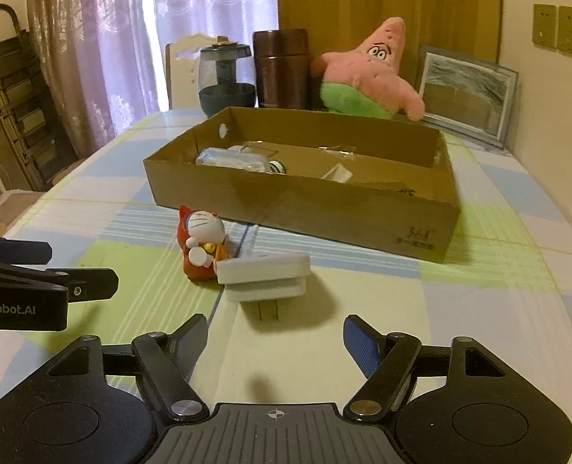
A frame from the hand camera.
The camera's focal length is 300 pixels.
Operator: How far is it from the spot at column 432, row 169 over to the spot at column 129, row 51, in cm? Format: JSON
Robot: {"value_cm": 166.9}
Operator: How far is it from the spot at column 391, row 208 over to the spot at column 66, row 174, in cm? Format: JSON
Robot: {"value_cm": 211.5}
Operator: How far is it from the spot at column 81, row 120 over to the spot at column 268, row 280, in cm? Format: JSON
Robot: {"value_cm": 212.3}
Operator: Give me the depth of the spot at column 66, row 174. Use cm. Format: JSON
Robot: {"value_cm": 163.0}
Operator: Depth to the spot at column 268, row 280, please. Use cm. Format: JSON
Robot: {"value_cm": 19.3}
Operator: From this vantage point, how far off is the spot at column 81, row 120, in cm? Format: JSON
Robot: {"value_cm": 161.6}
